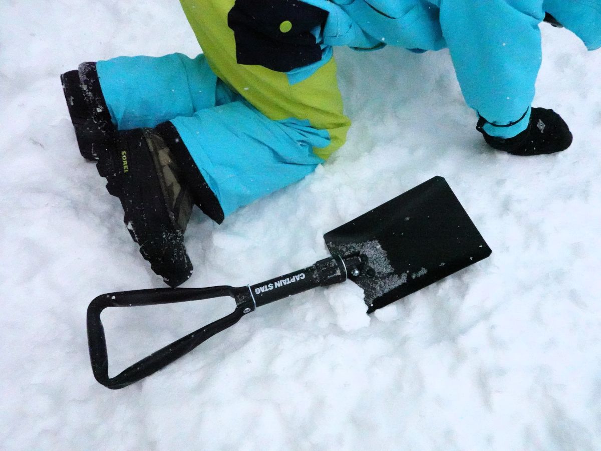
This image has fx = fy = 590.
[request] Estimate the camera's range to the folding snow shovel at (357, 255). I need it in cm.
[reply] Close to 87.7cm.
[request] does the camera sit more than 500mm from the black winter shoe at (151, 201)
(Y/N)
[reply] Y
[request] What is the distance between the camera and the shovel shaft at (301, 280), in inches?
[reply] 32.3in from the camera.
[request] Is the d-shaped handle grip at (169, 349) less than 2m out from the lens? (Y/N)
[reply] Y
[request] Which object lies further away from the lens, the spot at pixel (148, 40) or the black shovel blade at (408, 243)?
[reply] The spot at pixel (148, 40) sits farther back.
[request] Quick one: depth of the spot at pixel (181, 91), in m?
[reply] 0.952m, roughly.
